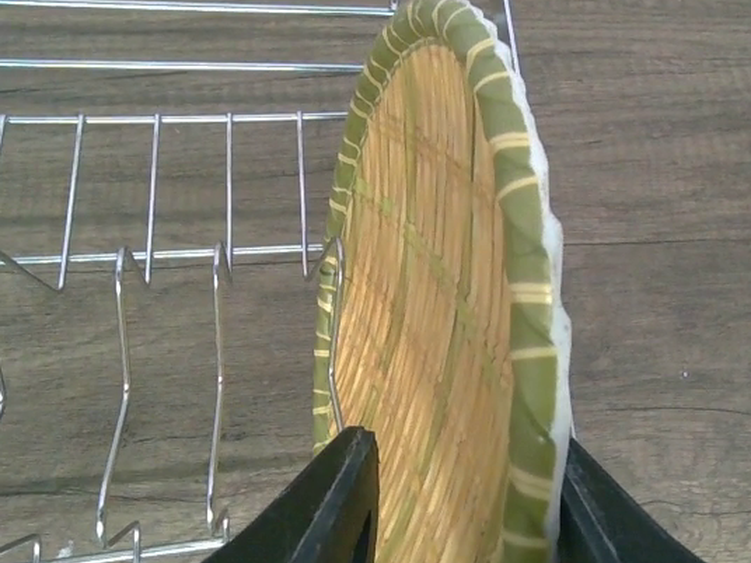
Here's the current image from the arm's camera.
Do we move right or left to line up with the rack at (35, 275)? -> left
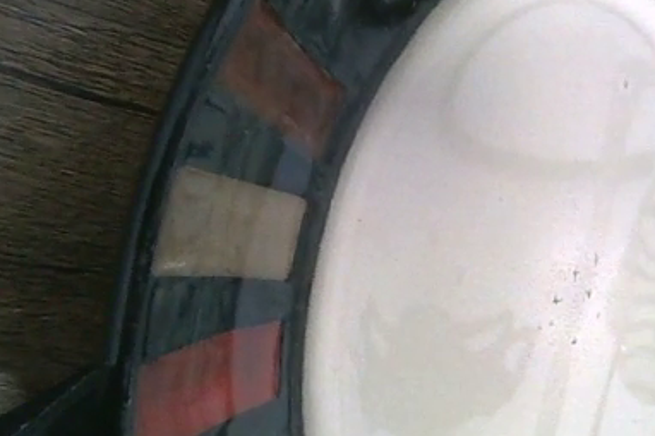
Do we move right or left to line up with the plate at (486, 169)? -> right
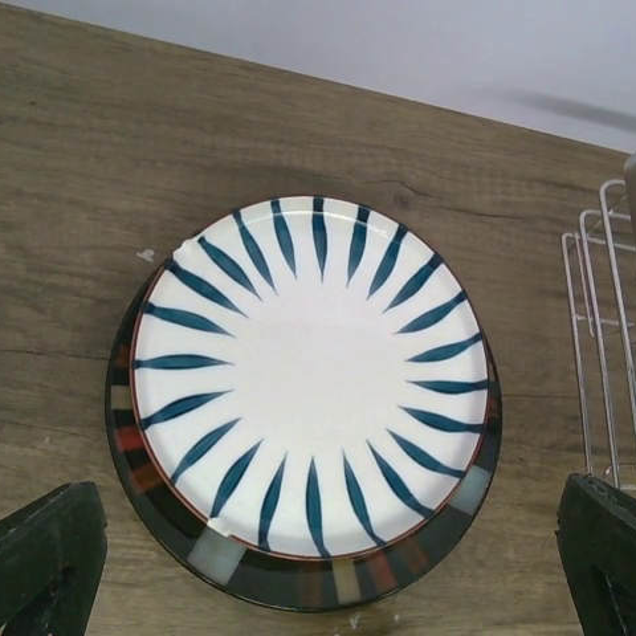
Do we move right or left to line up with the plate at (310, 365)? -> left
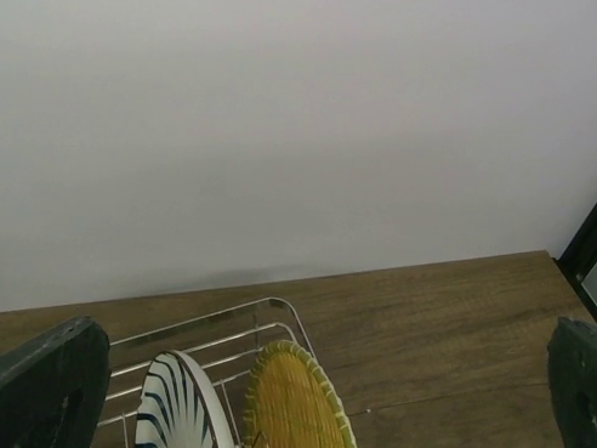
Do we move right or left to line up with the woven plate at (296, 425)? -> left
